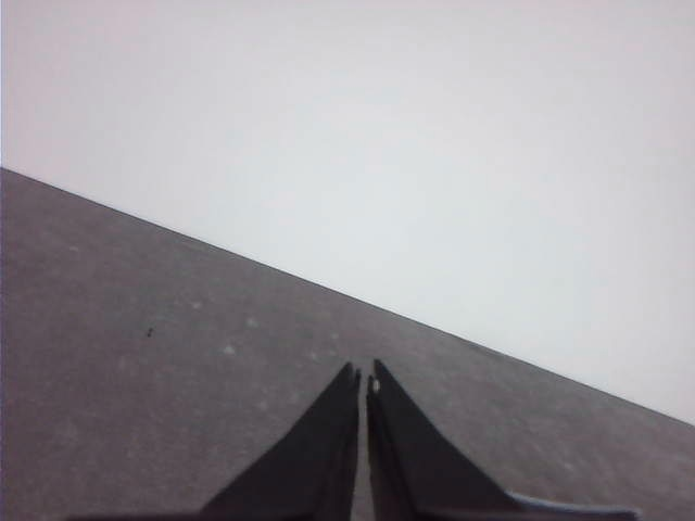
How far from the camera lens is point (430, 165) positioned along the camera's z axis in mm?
720

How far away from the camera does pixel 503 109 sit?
0.700 m

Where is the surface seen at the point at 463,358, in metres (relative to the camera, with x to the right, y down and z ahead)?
(0.157, 0.154, 0.766)

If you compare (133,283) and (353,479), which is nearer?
(353,479)

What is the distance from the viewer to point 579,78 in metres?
0.695

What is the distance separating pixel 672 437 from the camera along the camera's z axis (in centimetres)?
84.9

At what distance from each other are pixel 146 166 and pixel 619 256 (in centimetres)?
73.6

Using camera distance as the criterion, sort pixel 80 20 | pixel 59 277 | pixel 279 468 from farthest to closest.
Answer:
pixel 80 20, pixel 59 277, pixel 279 468

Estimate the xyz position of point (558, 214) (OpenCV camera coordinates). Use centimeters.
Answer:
(30.6, -7.1, 76.8)

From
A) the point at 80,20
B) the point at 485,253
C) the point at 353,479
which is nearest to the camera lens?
the point at 353,479

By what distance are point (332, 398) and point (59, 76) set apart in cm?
69.7

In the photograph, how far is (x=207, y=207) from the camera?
711 millimetres

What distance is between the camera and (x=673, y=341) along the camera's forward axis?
2.881ft

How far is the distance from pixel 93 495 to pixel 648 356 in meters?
0.892

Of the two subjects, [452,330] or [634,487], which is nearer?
[634,487]

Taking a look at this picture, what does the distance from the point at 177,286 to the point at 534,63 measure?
0.554 m

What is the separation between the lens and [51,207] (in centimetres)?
62.1

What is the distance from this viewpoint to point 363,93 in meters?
0.673

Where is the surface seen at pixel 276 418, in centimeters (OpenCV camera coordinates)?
(-7.6, 14.1, 43.9)

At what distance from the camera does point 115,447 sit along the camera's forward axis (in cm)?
33.7

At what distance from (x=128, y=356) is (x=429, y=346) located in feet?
1.460

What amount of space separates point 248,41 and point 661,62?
57.3cm

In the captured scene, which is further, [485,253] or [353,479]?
[485,253]
